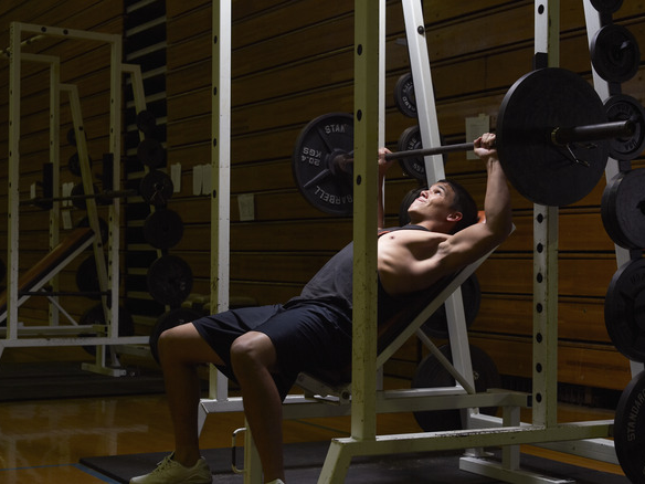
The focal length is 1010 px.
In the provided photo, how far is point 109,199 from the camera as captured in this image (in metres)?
5.17

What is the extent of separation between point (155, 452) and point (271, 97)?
3059 mm

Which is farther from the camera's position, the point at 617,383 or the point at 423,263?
the point at 617,383

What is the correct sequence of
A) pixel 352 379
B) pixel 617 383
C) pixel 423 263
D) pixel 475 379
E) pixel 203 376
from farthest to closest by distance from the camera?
1. pixel 203 376
2. pixel 617 383
3. pixel 475 379
4. pixel 423 263
5. pixel 352 379

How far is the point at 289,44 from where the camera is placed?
18.9ft

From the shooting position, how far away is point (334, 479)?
2.20 m

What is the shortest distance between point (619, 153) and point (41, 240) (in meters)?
7.00

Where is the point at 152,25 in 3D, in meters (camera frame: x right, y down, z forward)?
(-1.19, -1.52, 7.12)

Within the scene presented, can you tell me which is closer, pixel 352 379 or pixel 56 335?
pixel 352 379

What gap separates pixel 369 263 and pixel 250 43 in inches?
162

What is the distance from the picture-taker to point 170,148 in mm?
6898

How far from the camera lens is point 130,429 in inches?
148

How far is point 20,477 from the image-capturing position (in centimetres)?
285

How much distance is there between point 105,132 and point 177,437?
17.7 feet

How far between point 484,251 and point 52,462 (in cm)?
148

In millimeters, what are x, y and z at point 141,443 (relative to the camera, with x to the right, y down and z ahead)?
(-614, 685, 3442)

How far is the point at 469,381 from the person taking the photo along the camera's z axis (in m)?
3.00

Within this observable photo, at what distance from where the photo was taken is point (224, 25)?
3.21 metres

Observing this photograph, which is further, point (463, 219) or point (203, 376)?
point (203, 376)

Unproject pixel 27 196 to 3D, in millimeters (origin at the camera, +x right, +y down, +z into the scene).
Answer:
(-2769, -430, 9515)

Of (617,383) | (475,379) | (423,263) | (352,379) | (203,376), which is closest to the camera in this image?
(352,379)

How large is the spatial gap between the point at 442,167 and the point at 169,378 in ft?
3.48

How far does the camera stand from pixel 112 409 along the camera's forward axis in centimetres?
423
